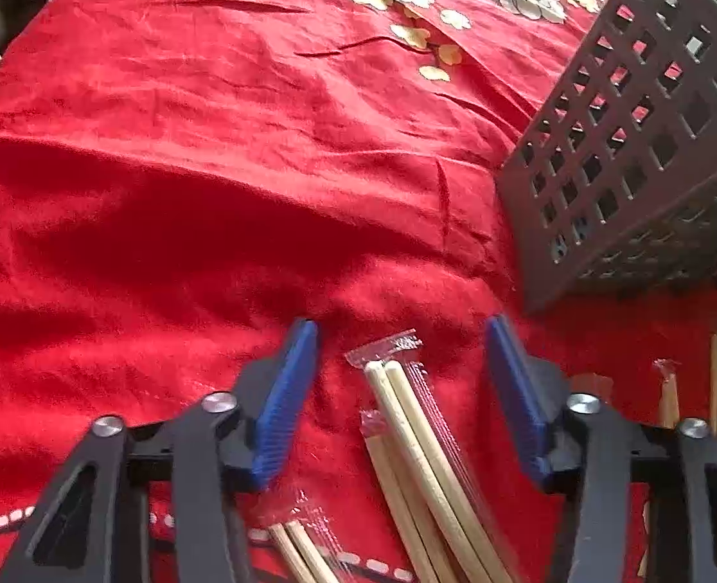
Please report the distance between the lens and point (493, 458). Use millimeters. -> 115 millimeters
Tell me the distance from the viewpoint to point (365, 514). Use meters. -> 0.104 meters
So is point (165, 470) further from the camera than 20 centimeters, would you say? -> nope
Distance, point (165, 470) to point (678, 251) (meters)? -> 0.175 meters
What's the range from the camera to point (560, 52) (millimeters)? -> 215 millimeters
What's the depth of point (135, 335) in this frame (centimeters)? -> 10.8 centimeters
